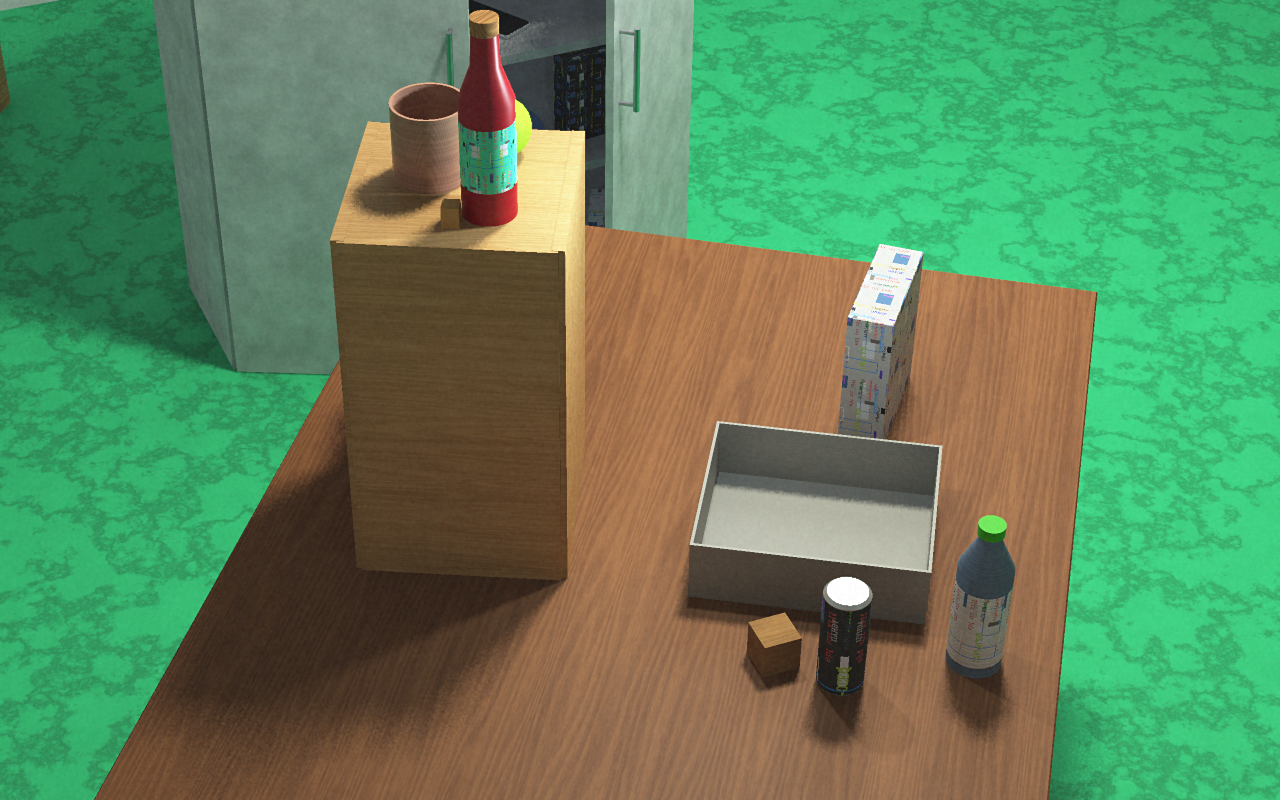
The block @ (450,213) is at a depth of 7.7 feet.
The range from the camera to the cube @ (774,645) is 8.0 feet.
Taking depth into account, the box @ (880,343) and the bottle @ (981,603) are 1.4 feet apart.
